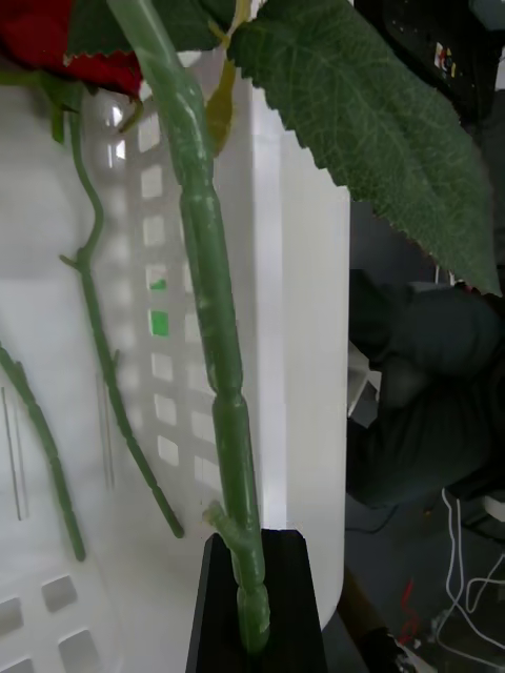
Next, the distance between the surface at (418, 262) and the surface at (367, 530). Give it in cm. 110.8 centimetres
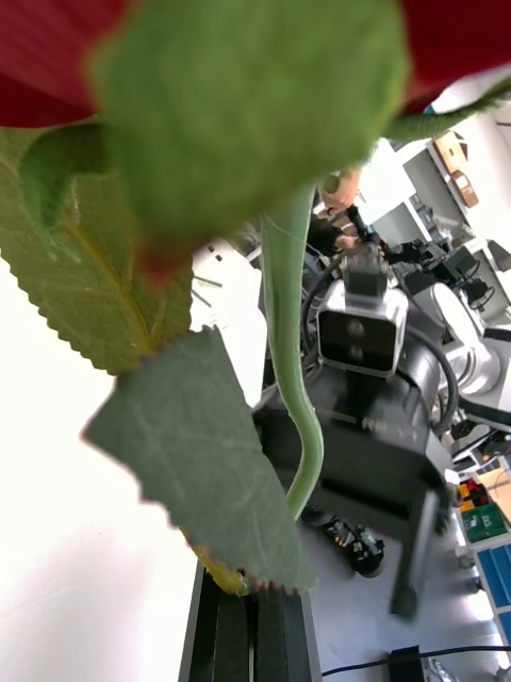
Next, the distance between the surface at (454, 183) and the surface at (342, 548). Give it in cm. 341.2 centimetres
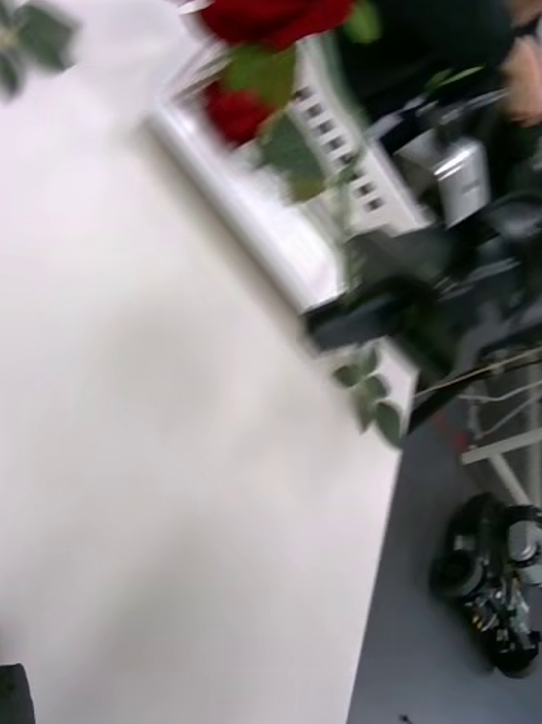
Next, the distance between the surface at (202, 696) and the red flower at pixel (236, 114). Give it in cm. 56.1 centimetres
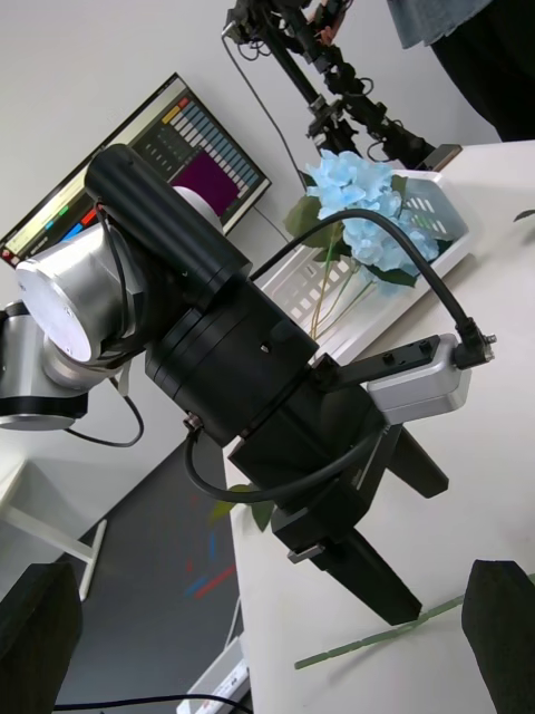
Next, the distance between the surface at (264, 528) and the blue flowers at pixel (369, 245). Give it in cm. 38.5 centimetres
